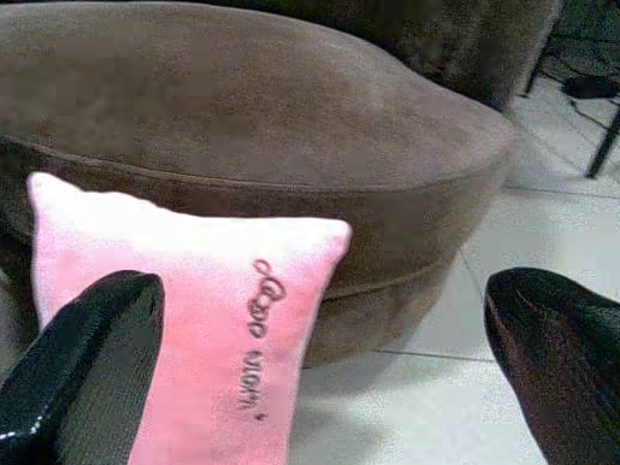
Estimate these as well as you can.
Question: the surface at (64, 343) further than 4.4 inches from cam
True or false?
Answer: false

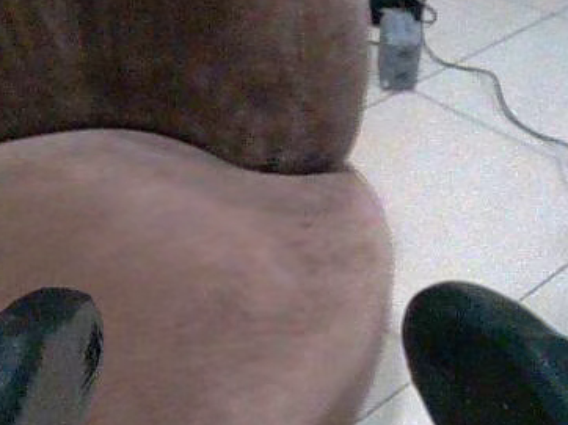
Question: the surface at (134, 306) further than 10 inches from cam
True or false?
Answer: true

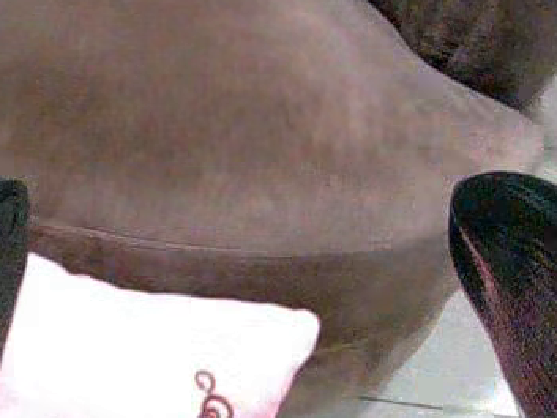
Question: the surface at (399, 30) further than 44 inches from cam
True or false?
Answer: false

